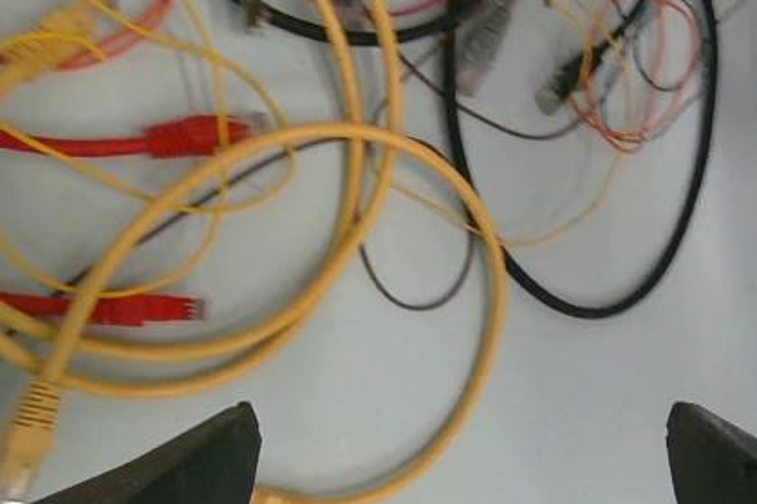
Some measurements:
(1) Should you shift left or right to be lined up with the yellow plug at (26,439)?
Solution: Left
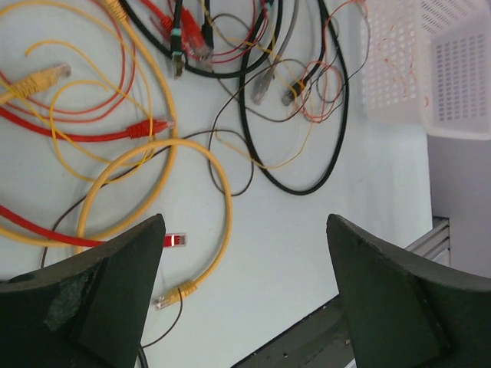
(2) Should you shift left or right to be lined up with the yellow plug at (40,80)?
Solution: Left
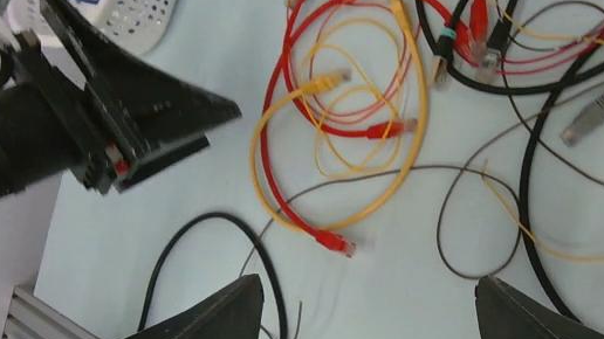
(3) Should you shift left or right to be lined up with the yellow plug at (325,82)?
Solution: Left
